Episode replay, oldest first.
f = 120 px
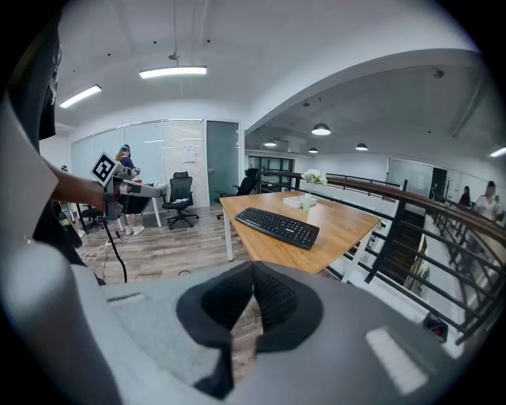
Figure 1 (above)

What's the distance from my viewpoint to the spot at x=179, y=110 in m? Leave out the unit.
2.29
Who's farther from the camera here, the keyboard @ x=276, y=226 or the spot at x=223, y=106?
spot at x=223, y=106
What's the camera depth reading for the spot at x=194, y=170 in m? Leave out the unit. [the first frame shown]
2.91
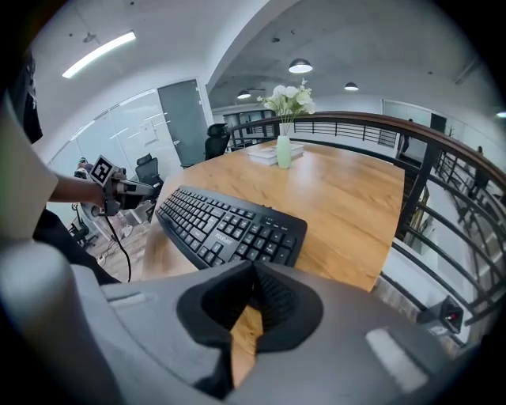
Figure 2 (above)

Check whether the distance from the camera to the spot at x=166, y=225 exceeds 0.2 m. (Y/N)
Y
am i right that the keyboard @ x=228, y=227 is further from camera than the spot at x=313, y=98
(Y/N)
N
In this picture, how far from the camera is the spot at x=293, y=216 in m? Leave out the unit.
0.19
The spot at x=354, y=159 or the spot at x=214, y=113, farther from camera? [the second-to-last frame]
spot at x=354, y=159
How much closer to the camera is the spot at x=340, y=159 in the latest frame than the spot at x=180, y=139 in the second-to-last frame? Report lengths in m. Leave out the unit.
2.08
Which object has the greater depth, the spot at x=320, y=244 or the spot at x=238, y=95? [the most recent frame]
spot at x=238, y=95
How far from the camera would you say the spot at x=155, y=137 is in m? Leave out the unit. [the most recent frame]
1.99
